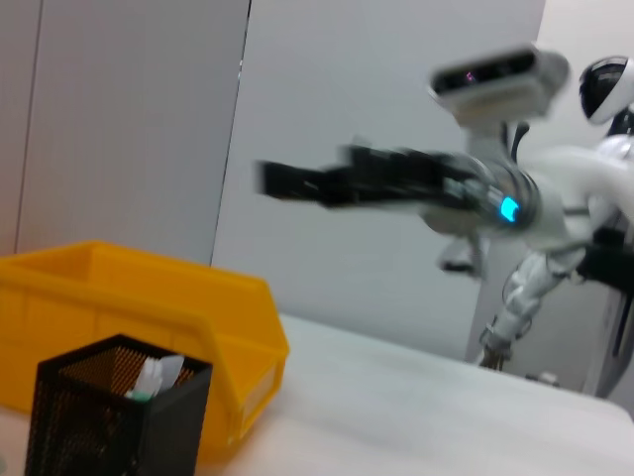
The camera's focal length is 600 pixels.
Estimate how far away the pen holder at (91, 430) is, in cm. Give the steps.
Actual span ≈ 9.5 cm
Edges: (34, 405), (205, 405)
Span in pixels = 205 - 34 = 171 px
Depth = focal length * actual span / span in pixels = 600 * 9.5 / 171 = 33.3 cm
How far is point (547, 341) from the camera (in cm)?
251.0
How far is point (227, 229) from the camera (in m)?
0.937
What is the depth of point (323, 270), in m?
0.905
